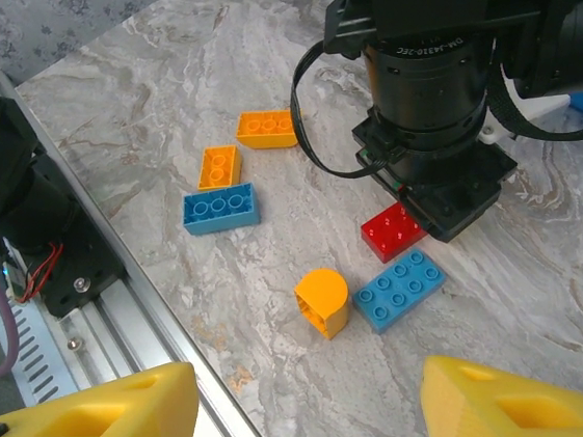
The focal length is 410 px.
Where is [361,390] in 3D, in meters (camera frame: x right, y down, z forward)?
(0.049, 0.121, 0.281)

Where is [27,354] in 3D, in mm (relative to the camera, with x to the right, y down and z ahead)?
(-223, 115, 344)

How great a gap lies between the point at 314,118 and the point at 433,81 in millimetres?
257

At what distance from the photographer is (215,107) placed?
0.453 m

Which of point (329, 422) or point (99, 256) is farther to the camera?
point (99, 256)

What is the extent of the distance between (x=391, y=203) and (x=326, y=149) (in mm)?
87

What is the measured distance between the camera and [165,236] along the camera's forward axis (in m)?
0.378

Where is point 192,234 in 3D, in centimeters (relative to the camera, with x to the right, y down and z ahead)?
(-8.8, 1.4, 36.5)

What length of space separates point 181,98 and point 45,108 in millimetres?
181

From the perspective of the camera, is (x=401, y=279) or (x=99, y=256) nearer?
(x=401, y=279)

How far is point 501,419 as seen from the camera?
0.061 m

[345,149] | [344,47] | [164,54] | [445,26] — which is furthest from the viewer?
[164,54]

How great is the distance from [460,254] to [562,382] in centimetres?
10.8

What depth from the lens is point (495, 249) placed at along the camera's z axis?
1.029 ft

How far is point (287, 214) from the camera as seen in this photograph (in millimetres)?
365

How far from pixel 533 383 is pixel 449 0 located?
0.115 meters

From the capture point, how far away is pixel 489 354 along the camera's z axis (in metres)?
0.277

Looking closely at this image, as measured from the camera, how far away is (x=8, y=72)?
0.579m

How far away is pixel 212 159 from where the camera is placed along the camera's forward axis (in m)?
0.387

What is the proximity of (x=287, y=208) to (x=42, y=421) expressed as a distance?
0.308m

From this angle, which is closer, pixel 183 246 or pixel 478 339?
pixel 478 339

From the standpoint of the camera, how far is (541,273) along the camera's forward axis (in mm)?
297

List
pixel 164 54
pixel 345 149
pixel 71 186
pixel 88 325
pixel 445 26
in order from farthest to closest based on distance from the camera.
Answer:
pixel 164 54
pixel 71 186
pixel 345 149
pixel 88 325
pixel 445 26
